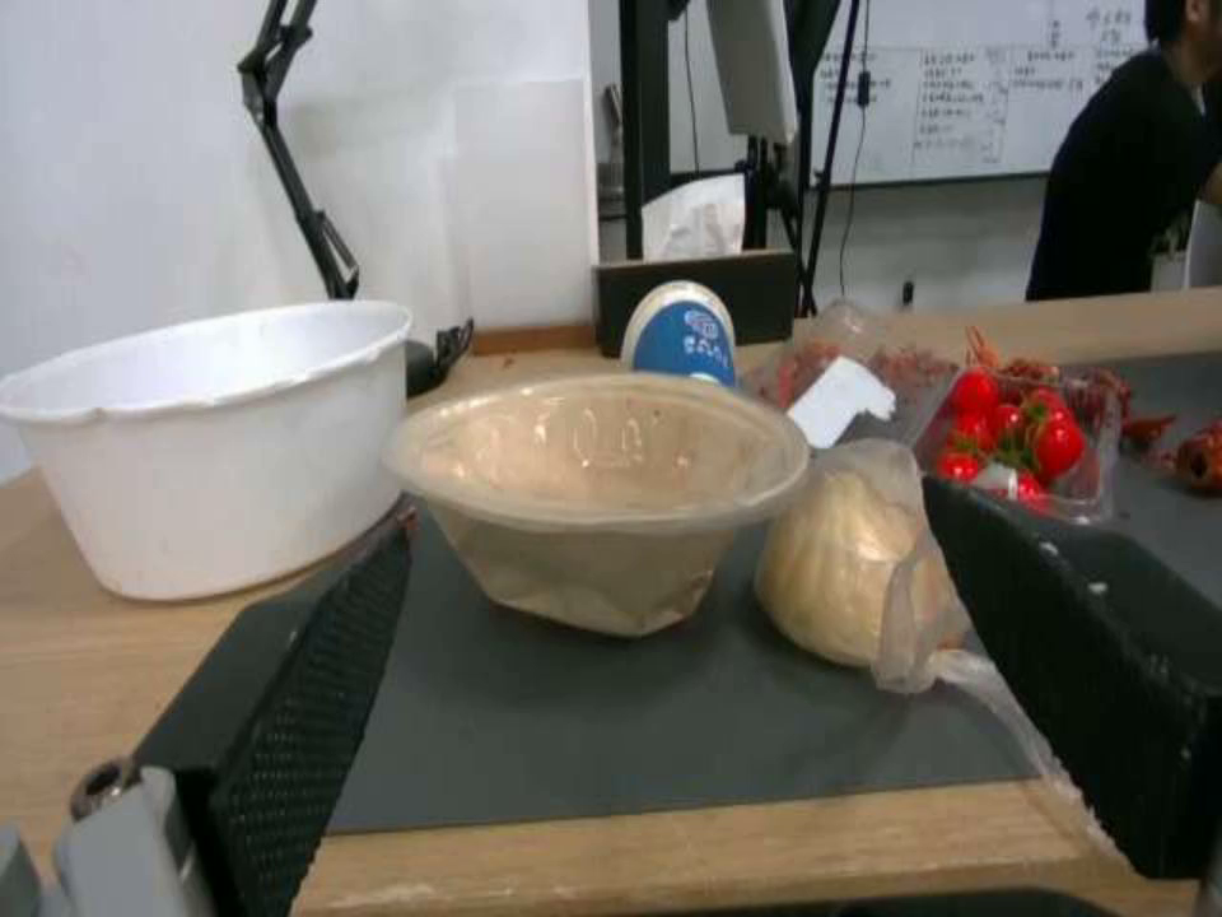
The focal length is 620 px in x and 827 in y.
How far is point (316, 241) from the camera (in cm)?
63.3
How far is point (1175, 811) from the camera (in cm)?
6.7
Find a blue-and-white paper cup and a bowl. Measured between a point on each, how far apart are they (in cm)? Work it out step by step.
Blue-and-white paper cup: pixel (681, 329), depth ≈ 42.9 cm
Bowl: pixel (630, 545), depth ≈ 23.1 cm
Difference in the image plane ≈ 10.2 cm
Depth difference = 42.9 - 23.1 = 19.8 cm
Straight-line distance = √(difference in the image plane² + depth difference²) = √(10.2² + 19.8²) = 22.3 cm
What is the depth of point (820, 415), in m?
0.406
